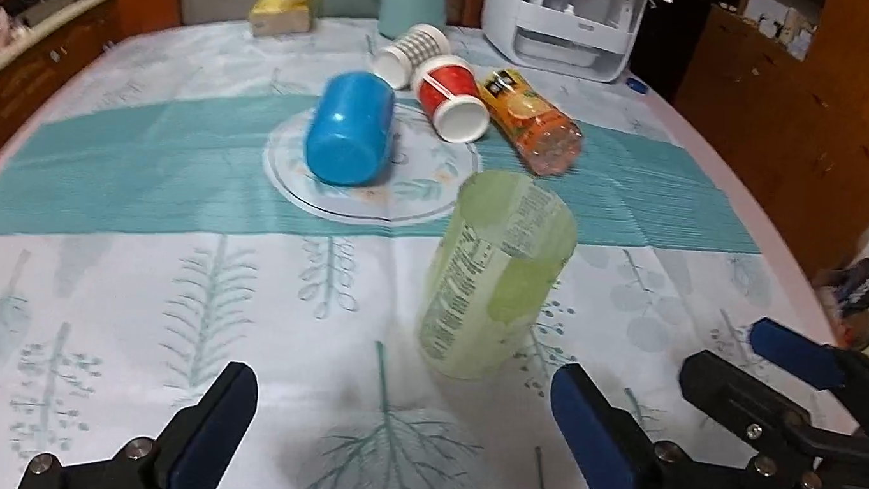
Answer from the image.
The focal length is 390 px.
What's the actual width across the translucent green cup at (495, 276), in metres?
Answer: About 0.055 m.
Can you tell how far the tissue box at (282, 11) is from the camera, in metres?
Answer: Close to 0.534 m.
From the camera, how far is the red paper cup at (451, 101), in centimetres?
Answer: It's 34.4 cm away.
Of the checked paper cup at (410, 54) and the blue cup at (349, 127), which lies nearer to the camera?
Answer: That's the blue cup.
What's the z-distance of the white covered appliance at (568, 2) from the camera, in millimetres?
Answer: Estimated at 495 mm.
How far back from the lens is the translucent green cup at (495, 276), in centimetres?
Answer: Its depth is about 15.6 cm.
